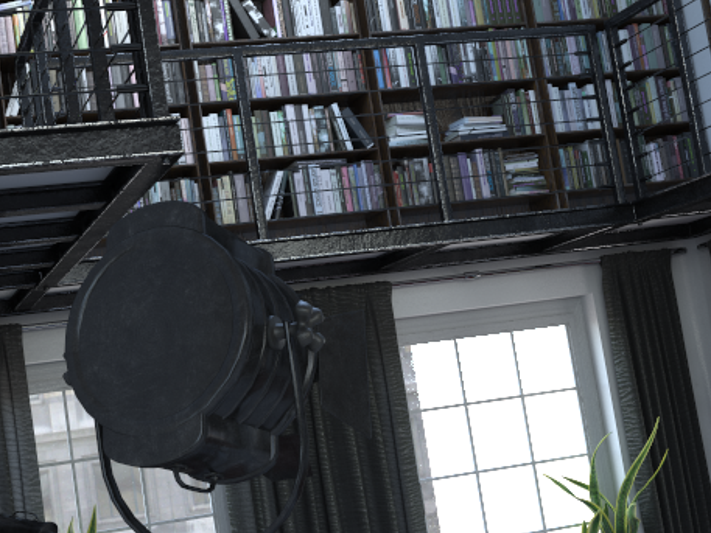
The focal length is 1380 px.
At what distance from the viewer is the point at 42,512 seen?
19.8 ft

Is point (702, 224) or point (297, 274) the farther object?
point (702, 224)

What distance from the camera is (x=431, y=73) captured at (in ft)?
22.3

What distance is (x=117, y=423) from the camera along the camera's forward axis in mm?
1891

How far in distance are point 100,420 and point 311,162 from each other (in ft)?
15.3

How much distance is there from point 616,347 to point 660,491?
747 millimetres

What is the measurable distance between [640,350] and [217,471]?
17.8 feet

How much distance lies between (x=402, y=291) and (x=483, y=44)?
4.27ft

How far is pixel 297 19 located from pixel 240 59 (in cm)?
93

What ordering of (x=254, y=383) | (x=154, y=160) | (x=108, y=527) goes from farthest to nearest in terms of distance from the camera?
(x=108, y=527) > (x=154, y=160) > (x=254, y=383)

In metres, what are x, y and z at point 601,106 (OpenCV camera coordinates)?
(1.10, -0.72, 6.32)

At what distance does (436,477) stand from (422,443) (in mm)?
181

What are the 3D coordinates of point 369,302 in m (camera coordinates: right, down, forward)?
(0.06, 0.17, 6.70)

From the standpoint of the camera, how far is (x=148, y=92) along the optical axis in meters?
3.29

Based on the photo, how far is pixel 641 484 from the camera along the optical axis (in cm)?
706

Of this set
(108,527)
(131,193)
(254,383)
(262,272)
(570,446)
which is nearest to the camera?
(254,383)

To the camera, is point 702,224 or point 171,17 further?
point 702,224

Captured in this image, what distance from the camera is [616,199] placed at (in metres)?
6.28

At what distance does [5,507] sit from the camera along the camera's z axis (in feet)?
19.4

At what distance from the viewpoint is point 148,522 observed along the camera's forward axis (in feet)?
20.9

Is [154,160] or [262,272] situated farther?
[154,160]

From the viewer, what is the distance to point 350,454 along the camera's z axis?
650 cm

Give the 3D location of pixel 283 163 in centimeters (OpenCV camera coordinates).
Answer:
(-34, -49, 660)
